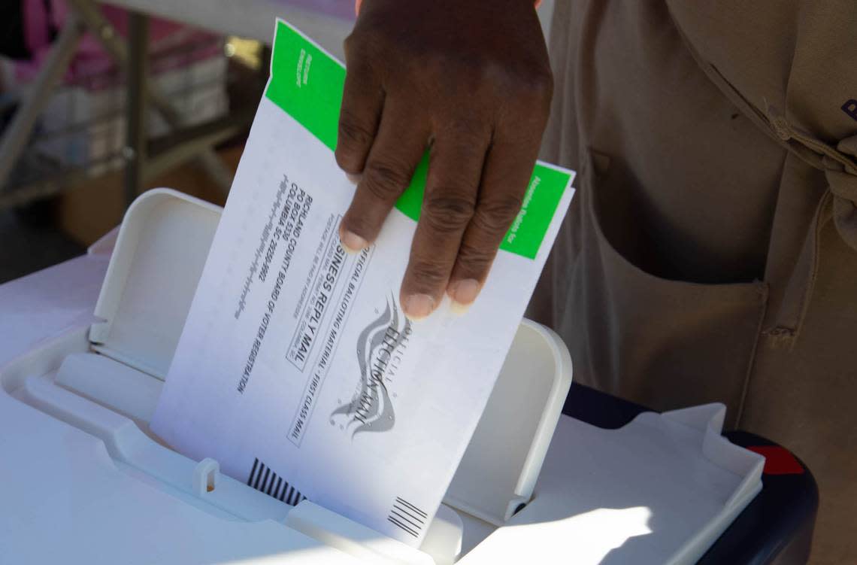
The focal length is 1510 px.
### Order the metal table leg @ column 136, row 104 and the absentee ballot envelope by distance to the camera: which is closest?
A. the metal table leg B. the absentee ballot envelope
B. the absentee ballot envelope

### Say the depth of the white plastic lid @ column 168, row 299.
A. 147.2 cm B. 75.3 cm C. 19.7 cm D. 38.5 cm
B. 75.3 cm

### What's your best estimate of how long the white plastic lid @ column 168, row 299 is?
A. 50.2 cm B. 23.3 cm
B. 23.3 cm

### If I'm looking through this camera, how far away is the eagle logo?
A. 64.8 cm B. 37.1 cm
A. 64.8 cm

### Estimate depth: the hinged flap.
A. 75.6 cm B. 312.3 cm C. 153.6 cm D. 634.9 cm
A. 75.6 cm

